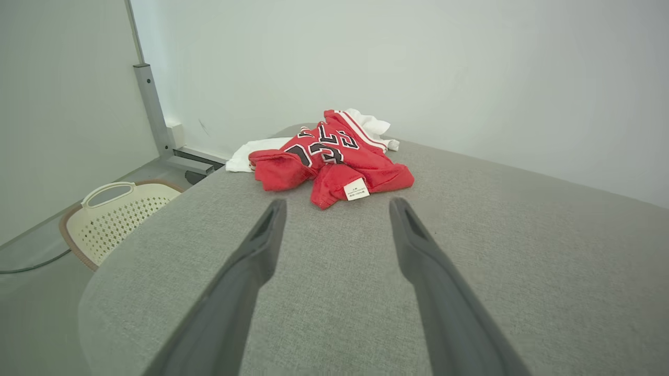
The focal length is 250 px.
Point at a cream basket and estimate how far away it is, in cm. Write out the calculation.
Position in the image: (115, 219)
Opposite edges: (71, 250), (149, 179)
Apparent size = sqrt((149 - 71)^2 + (250 - 179)^2) = 105 px
Physical size: about 23.2 cm
Depth = focal length * physical size / apparent size = 250 * 23.2 / 105 = 55.2 cm
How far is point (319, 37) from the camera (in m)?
0.632
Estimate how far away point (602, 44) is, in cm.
47.7
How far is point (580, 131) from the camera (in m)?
0.556
